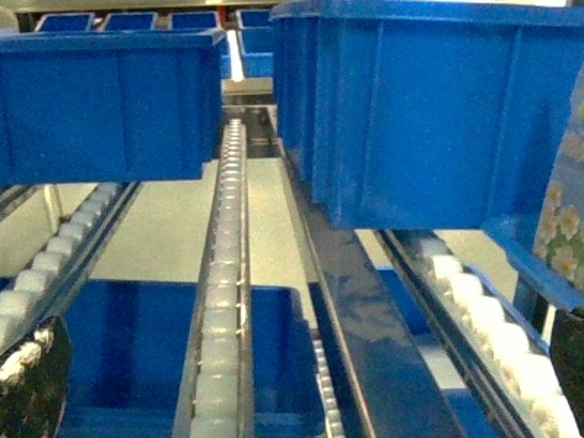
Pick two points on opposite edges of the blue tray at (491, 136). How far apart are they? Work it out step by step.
Real size ≈ 15.7 cm
Edges: (489, 217), (496, 4)
Size in the image = √((496 − 489)² + (217 − 4)²) = 213 px
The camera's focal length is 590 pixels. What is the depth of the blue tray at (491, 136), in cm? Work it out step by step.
Distance = focal length × real size / size in the image = 590 × 15.7 / 213 = 43.5 cm
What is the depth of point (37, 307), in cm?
42.7
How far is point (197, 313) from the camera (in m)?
0.401
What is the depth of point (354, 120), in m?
0.427
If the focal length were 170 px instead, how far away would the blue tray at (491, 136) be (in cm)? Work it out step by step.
Distance = focal length × real size / size in the image = 170 × 15.7 / 213 = 12.5 cm
